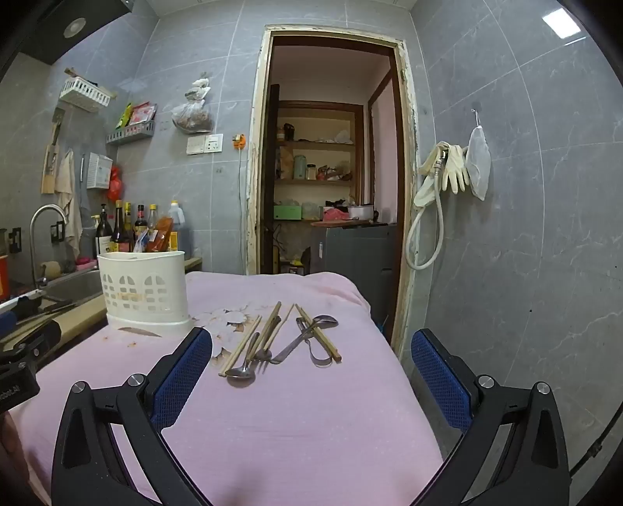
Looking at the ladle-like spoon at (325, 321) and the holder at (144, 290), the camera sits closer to the holder.
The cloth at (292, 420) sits 19 centimeters from the camera.
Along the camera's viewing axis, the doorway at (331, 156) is 222 centimeters out.
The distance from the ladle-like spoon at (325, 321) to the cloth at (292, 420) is 21 centimeters.
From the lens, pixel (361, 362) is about 28 centimeters away.
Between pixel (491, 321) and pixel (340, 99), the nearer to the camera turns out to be pixel (491, 321).
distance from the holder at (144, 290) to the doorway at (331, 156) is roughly 225 centimeters
